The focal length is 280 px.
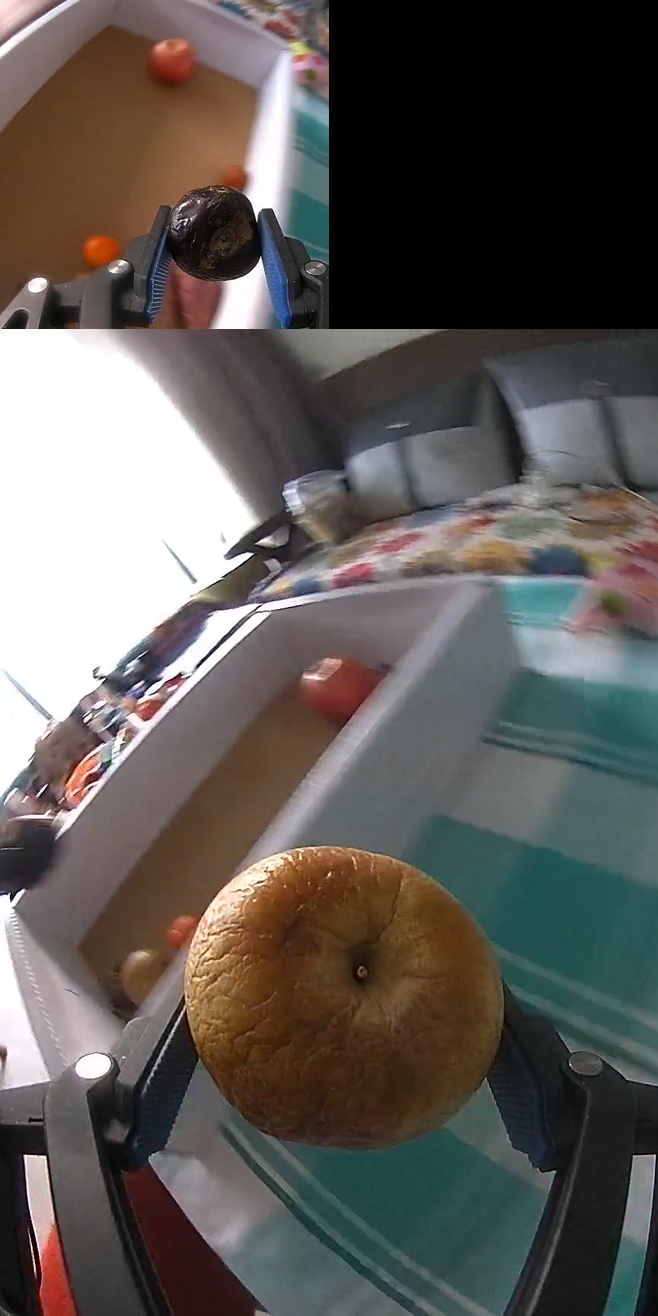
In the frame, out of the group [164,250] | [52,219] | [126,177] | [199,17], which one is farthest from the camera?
[199,17]

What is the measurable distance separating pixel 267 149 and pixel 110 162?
0.575ft

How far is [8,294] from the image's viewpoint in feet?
0.691

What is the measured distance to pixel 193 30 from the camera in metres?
0.396

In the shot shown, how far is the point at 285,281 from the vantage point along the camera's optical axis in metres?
0.073

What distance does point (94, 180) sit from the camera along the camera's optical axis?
29.1 cm

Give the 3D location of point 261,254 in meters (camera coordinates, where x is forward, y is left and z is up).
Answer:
(0.107, -0.040, -0.039)

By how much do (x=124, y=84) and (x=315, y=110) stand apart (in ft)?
1.169

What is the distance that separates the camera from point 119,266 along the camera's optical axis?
84mm

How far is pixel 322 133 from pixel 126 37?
1.258ft

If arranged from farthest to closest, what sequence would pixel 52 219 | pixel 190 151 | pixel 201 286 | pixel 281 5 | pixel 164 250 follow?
pixel 281 5 > pixel 190 151 > pixel 52 219 > pixel 201 286 > pixel 164 250

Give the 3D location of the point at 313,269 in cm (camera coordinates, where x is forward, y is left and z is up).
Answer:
(7.4, -4.6, -3.5)

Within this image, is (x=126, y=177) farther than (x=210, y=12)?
No

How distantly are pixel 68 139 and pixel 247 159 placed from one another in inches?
9.03

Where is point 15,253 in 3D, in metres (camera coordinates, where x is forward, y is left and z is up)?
(0.232, 0.149, -0.087)

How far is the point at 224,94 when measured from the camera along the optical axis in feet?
1.346

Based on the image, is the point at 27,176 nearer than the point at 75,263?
No

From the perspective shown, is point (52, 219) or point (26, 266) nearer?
point (26, 266)

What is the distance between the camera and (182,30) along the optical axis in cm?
40.3

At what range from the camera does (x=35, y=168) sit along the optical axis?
280 millimetres

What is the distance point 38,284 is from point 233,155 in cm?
31.1

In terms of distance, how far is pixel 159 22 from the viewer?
1.334 ft

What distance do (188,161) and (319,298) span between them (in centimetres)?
27.4
